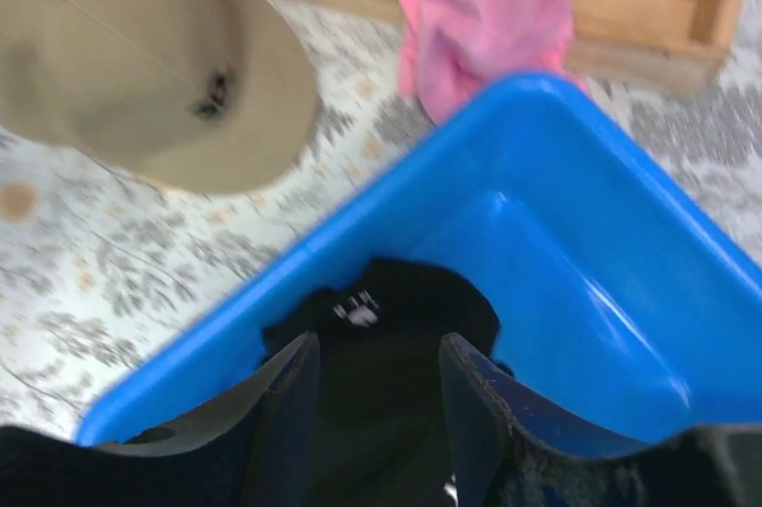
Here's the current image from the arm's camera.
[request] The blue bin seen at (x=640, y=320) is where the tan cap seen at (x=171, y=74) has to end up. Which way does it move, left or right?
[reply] right
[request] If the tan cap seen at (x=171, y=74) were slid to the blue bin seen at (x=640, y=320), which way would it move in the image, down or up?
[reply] down
